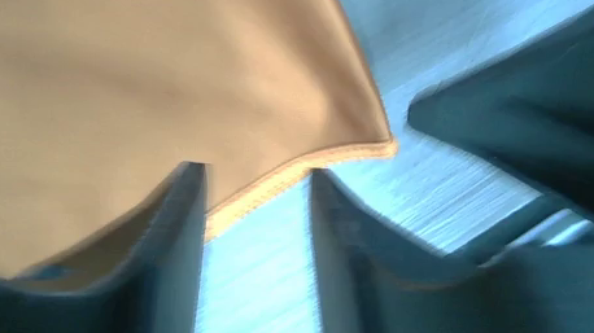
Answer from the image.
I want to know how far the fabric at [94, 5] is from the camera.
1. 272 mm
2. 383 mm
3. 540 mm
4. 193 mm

4

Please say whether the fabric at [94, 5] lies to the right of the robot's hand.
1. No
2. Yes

1

